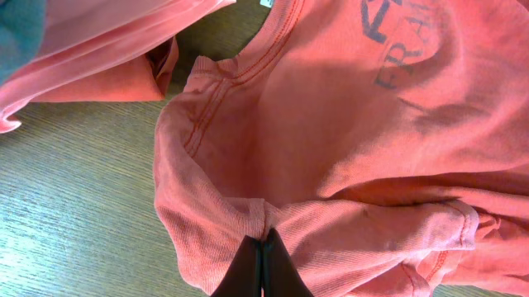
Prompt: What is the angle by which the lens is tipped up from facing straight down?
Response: around 4 deg

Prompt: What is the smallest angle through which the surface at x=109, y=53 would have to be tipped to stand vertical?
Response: around 40 deg

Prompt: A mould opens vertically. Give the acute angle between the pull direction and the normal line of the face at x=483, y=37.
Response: around 10 deg

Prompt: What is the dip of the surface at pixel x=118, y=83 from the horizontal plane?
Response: around 46 deg

